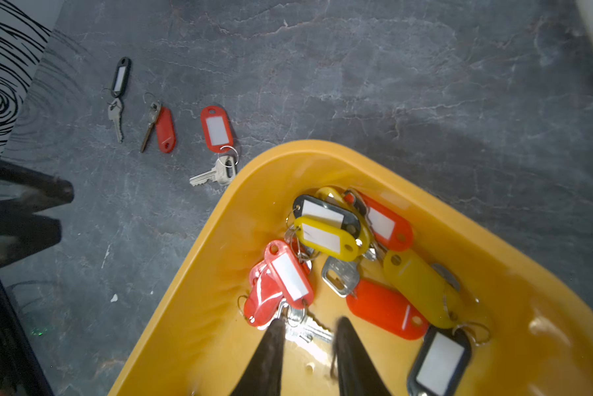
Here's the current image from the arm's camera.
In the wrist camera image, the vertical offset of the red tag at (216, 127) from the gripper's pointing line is 0.051 meters up.
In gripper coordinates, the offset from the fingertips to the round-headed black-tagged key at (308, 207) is 0.002 meters to the left, 0.016 meters up and 0.067 meters forward.
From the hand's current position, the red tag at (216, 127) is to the left.
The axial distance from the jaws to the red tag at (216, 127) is 0.138 meters.
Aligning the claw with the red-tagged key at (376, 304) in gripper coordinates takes 0.041 meters to the right and 0.030 meters down.
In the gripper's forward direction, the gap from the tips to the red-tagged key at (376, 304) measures 0.033 meters.
